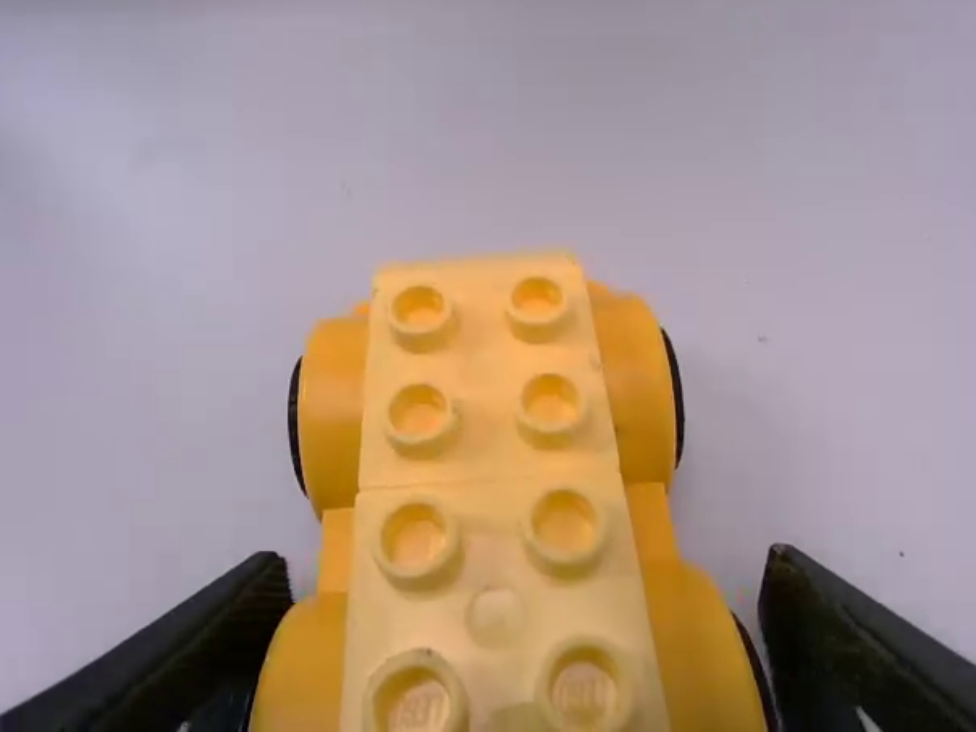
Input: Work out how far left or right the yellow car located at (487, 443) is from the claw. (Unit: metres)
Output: Left: 0.004m
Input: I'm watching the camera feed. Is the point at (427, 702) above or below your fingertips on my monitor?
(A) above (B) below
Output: B
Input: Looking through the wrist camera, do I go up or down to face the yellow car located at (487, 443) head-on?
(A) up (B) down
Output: A
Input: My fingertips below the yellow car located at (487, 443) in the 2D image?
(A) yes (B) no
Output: A
